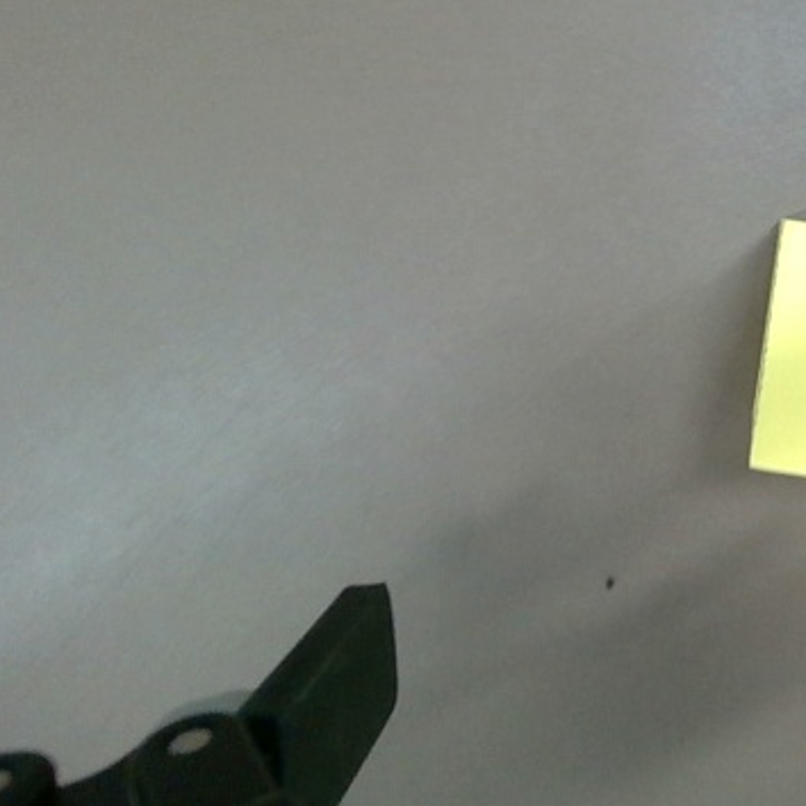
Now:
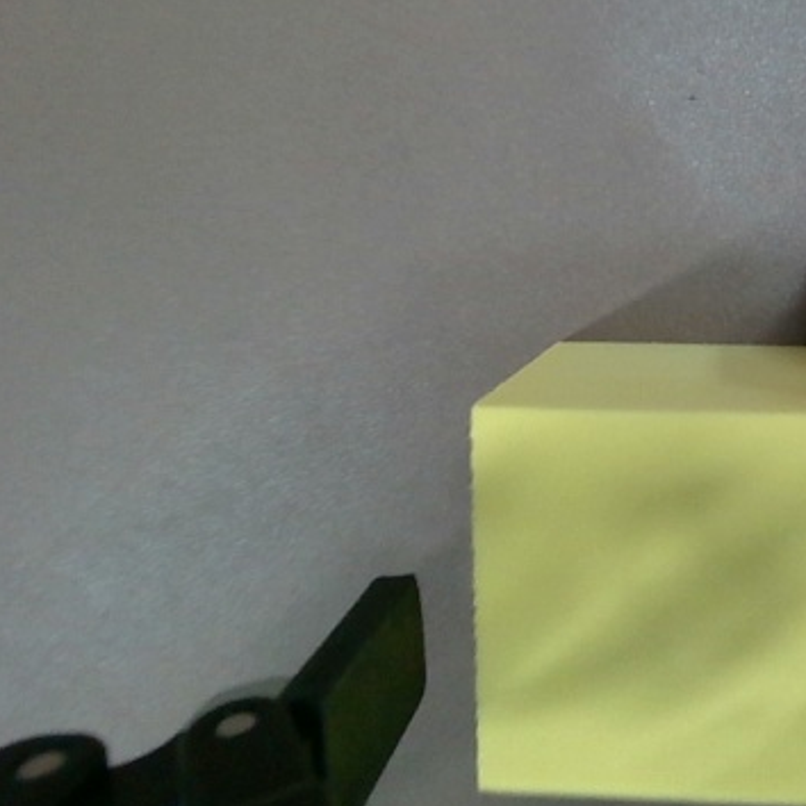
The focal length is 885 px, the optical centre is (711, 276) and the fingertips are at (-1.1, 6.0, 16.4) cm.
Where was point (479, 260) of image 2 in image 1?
[735, 154]
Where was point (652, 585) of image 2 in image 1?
out of view
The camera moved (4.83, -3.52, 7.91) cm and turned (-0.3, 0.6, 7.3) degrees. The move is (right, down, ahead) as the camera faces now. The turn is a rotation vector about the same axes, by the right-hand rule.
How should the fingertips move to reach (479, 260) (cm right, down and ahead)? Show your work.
Same point in image 1: (735, 154)
Lens distortion: small
With the camera's turn undone = (735, 154) rotated by (0.3, -0.6, -7.3) degrees = (710, 148)
Shift in x = 710 - 479 = 231 px
Pixels from centre = 710 - 711 = -1 px
Depth = (focal length * move right - pixels from centre * move ahead) / shift = (885 * 4.83 - (-1) * 7.91) / 231 = (4274.55 - (-7.91)) / 231 = 4282.46 / 231 = 18.5 cm
Right of the camera = (x - centre x) * depth / focal length = (479 - 711) * 18.5 / 885 = -4.8 cm
Down from the camera = (y - centre y) * depth / focal length = (260 - 276) * 18.5 / 885 = -0.3 cm
Offset = (right, down, depth) - fingertips = (-4.8, -0.3, 18.5) - (-1.1, 6.0, 16.4) = (-3.7, -6.3, 2.1) cm
Between the fingers? no
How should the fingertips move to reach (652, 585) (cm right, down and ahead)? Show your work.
Same point in image 1: out of view, so can't triangulate
Depth by eye ≈ 13.0 cm
Right of the camera = (x - centre x) * depth / focal length = (652 - 711) * 13.0 / 885 = -0.9 cm
Down from the camera = (y - centre y) * depth / focal length = (585 - 276) * 13.0 / 885 = 4.5 cm
Offset = (right, down, depth) - fingertips = (-0.9, 4.5, 13.0) - (-1.1, 6.0, 16.4) = (0.2, -1.5, -3.4) cm
Between the fingers? maybe
